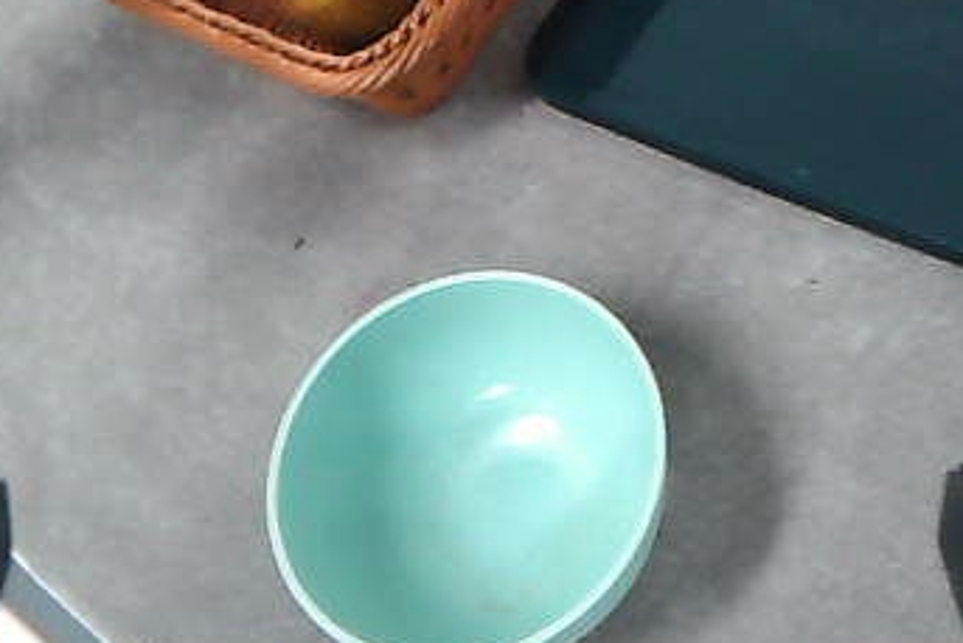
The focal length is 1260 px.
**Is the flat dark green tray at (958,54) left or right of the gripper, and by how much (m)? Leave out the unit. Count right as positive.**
+0.168

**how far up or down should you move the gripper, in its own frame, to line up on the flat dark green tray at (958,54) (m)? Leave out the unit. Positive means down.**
+0.039

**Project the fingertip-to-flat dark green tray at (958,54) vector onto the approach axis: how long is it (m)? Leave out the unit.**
0.325

